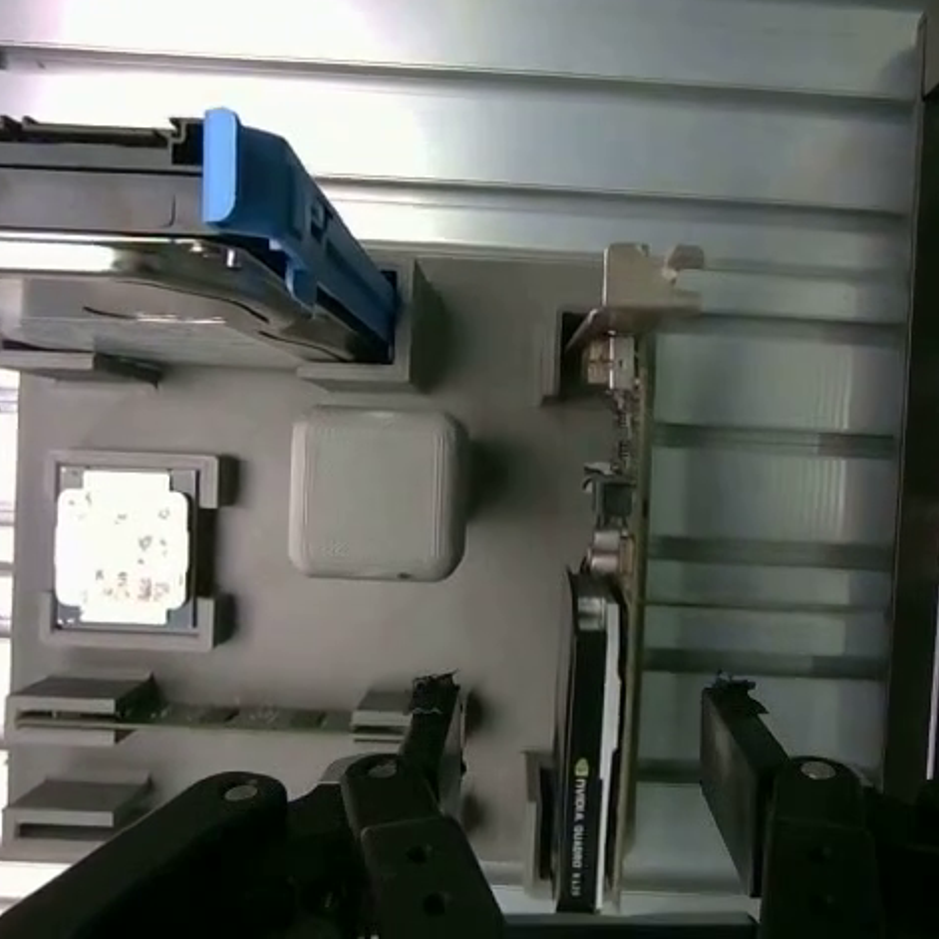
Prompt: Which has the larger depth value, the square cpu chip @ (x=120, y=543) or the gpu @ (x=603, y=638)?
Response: square cpu chip

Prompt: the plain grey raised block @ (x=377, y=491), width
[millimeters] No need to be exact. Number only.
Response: 30

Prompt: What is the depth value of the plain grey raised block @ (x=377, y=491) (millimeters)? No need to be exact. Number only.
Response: 131

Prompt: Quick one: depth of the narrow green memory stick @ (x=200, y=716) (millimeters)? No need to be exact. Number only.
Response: 255

